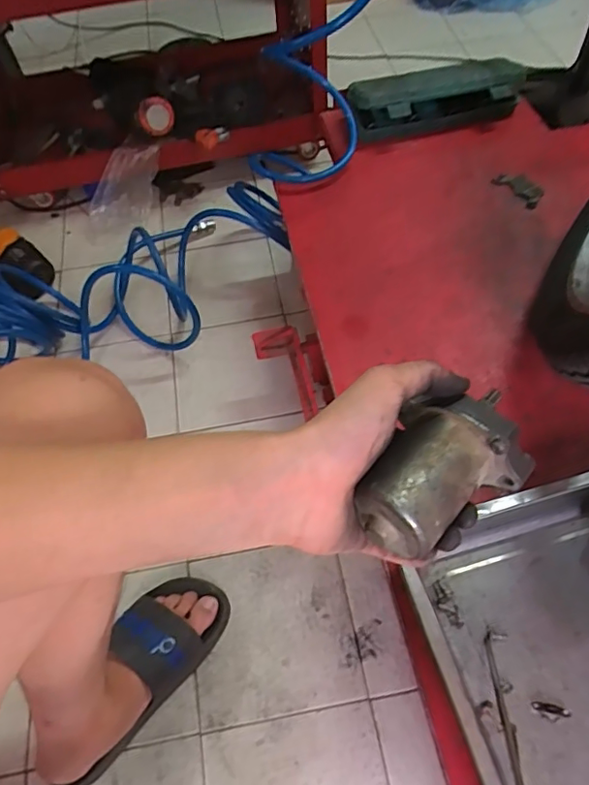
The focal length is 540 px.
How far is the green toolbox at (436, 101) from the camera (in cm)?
90.9
